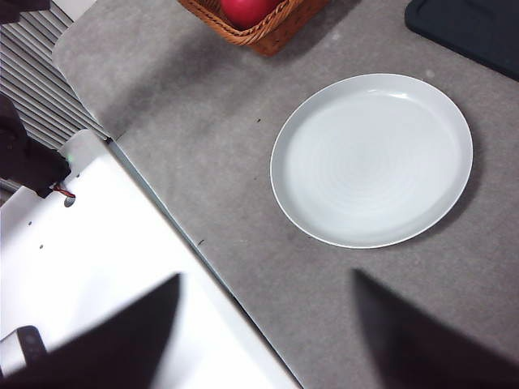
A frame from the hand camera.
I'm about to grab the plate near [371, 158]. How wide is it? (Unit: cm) Best guess: 18.5 centimetres.
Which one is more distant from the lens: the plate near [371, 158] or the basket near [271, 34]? The basket.
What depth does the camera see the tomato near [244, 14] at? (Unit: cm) Looks like 44.7 centimetres.
